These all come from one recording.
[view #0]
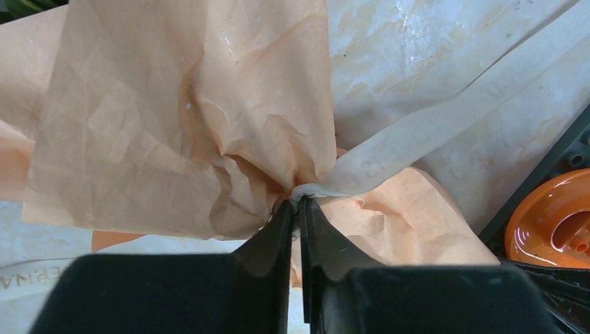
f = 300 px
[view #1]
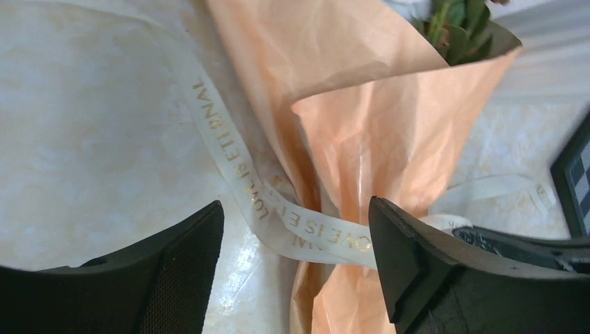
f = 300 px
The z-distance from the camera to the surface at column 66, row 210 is 7.0 inches.
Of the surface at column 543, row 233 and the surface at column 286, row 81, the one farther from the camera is the surface at column 543, row 233.
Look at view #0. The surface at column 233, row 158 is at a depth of 4.7 inches.
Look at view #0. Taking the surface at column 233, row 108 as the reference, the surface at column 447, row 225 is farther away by 2.4 inches.
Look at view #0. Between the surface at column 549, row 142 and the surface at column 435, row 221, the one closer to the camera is the surface at column 435, row 221.
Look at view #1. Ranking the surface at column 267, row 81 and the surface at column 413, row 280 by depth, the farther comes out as the surface at column 267, row 81.
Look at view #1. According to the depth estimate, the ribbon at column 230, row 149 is 8.6 inches from the camera.
